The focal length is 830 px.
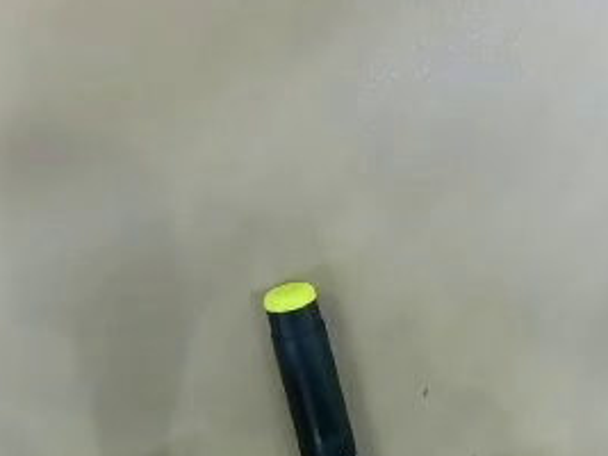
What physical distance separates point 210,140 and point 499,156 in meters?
0.05

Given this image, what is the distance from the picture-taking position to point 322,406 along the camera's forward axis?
0.465 feet

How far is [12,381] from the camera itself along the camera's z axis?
151 millimetres

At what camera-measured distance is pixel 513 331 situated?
147 mm

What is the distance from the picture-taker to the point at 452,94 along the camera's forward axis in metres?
0.14

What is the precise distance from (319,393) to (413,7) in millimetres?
67

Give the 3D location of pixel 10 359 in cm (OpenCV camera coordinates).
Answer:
(-5.6, 2.5, 15.0)

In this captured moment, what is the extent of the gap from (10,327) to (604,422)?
11.7cm

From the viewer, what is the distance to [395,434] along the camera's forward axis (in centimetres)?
15.3

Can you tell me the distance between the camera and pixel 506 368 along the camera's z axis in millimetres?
149

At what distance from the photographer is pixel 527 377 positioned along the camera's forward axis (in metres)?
0.15

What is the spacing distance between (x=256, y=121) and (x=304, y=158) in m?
0.01

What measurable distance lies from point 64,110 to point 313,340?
0.191ft

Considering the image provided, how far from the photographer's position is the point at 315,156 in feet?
0.46

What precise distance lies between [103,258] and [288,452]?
5.1cm

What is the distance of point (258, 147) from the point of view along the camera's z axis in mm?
139

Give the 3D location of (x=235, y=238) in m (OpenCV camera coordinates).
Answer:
(-0.012, 0.002, 0.143)

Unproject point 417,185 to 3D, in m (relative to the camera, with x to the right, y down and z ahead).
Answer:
(0.019, -0.007, 0.140)
